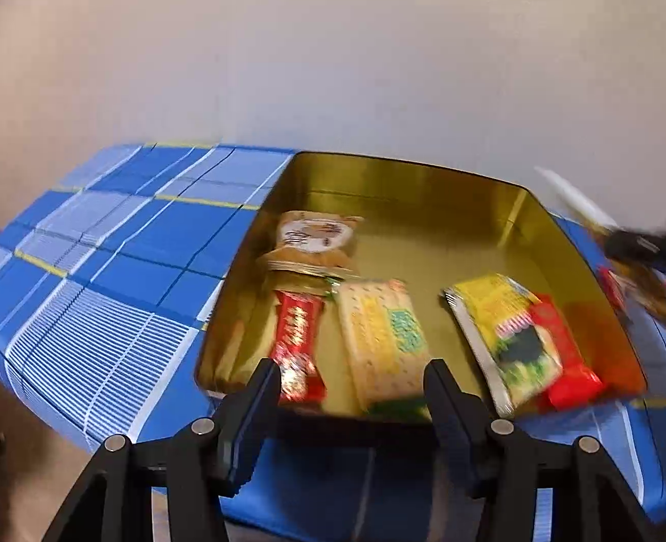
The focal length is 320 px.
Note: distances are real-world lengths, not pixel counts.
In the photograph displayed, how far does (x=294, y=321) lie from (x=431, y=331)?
10.1 centimetres

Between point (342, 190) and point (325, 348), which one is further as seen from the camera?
point (342, 190)

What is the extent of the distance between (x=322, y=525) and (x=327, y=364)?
0.093 m

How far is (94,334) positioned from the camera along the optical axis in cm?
18.5

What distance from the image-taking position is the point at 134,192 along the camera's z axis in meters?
0.346

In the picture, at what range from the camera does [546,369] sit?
153 millimetres

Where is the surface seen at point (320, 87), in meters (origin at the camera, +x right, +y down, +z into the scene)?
(-0.022, -0.268, 0.407)

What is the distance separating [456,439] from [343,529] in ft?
0.308

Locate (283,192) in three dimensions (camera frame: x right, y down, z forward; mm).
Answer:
(-46, -73, 286)

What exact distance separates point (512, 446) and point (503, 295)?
0.521 feet

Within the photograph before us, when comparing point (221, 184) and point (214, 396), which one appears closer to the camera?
point (214, 396)

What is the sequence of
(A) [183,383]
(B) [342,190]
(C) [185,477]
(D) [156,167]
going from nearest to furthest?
(C) [185,477], (A) [183,383], (B) [342,190], (D) [156,167]

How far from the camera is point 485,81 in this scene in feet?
1.141

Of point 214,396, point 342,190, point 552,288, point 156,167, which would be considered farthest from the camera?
point 156,167

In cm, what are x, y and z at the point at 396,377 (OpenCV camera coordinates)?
(3.4, 5.7, 16.0)

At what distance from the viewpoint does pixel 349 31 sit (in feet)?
1.133

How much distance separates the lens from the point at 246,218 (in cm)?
30.9

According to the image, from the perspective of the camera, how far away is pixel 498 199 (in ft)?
1.068

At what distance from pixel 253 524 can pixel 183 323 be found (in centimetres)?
14.0

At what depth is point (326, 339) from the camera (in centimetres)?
19.3

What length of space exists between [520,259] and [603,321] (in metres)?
0.124

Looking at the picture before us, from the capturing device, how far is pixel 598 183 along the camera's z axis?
1.249 ft

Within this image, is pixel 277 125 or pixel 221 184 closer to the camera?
pixel 221 184
